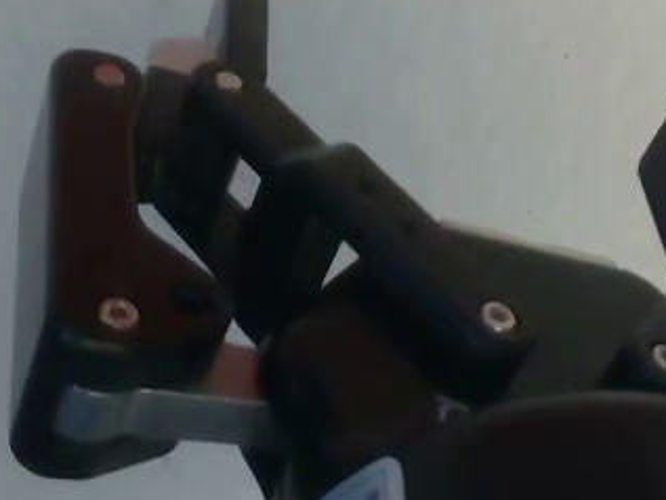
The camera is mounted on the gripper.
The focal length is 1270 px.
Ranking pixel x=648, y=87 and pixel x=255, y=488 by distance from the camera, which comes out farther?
pixel x=255, y=488

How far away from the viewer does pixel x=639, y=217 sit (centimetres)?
46.8

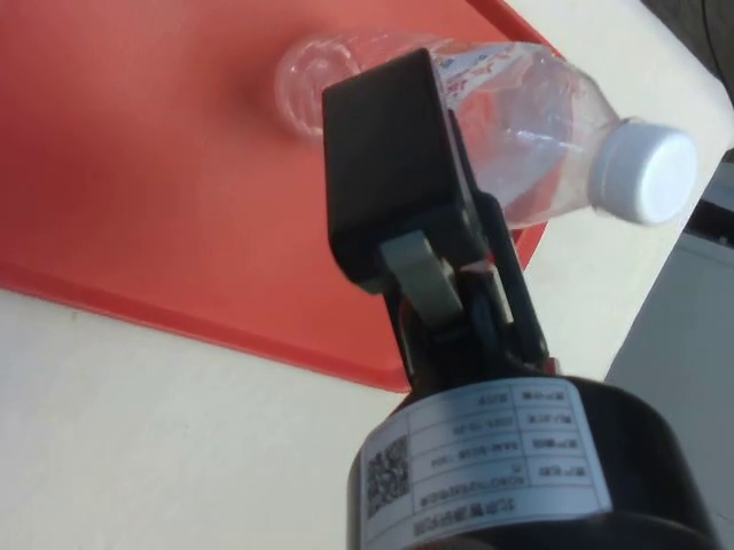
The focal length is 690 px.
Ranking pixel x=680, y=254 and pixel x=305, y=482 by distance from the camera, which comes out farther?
pixel x=680, y=254

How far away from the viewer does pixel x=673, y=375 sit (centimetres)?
123.0

